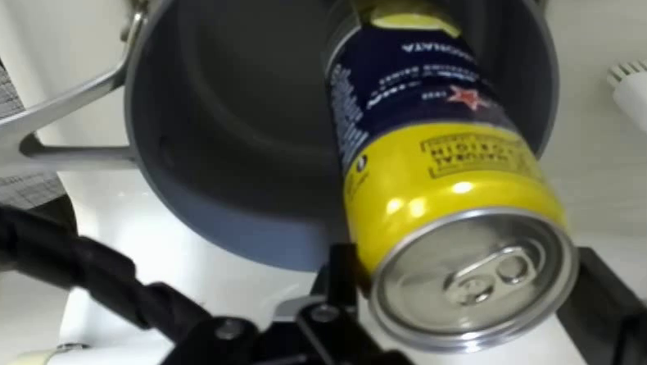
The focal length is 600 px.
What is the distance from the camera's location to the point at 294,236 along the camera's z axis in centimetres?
28.8

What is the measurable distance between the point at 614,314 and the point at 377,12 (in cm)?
12.7

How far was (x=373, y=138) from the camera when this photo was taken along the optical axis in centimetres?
16.2

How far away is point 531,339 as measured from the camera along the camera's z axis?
0.979 ft

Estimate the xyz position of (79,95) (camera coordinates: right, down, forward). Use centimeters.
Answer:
(-8.7, -3.1, 22.0)

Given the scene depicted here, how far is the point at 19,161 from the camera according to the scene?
0.734 ft

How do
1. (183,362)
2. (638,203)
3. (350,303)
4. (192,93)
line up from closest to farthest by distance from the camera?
(183,362) < (350,303) < (192,93) < (638,203)

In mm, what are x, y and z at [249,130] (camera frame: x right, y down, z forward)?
(-38, -27, 316)

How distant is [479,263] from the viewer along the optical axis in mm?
145

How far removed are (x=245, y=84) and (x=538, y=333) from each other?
19.7 centimetres

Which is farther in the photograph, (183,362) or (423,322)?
(423,322)

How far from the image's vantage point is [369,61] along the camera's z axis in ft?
0.61

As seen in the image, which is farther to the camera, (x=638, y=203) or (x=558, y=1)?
(x=638, y=203)

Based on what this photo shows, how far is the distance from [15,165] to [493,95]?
0.557 feet

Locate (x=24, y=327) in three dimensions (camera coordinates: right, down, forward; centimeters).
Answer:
(-30.9, 15.1, 63.1)

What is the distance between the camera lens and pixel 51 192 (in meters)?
0.60

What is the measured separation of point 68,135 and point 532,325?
0.29 m

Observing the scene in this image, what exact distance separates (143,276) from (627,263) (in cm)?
32.0

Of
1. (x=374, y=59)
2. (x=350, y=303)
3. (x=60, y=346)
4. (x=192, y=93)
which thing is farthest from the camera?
(x=60, y=346)

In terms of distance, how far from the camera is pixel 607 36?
345mm

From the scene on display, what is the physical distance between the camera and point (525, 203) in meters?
0.14

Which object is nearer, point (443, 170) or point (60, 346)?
point (443, 170)
